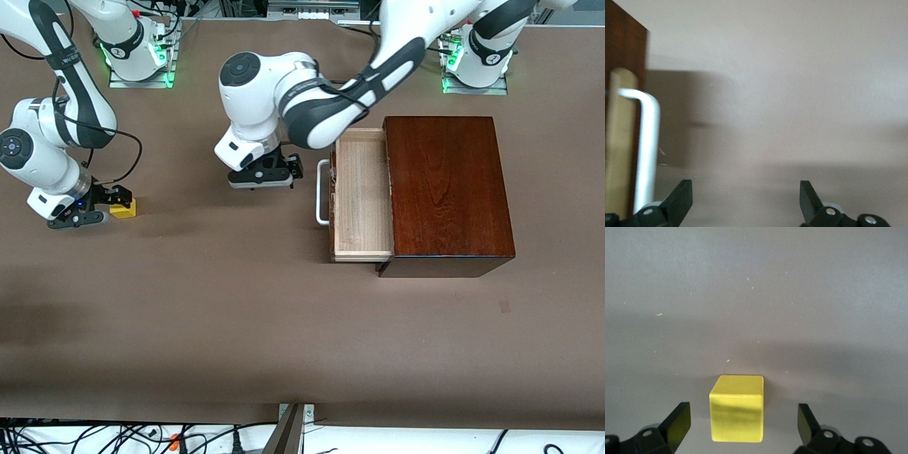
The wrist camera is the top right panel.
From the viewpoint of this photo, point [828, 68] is 31 cm away.
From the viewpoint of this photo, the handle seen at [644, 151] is 18 cm away.
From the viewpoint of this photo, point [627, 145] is 19 cm away.
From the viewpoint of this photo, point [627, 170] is 19 cm away.
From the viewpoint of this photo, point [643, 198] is 18 cm away.
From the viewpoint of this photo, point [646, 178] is 18 cm away.
